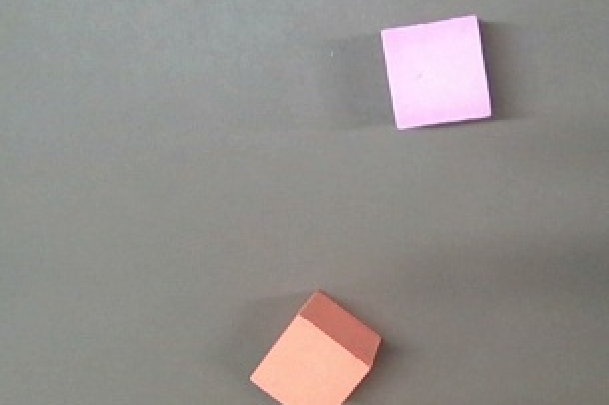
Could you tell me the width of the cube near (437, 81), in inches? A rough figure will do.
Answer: approx. 2 inches
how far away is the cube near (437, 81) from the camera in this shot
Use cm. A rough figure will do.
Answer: approx. 48 centimeters
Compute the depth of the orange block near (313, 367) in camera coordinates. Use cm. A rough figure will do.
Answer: approx. 52 centimeters
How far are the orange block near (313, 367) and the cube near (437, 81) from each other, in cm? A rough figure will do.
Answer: approx. 21 centimeters
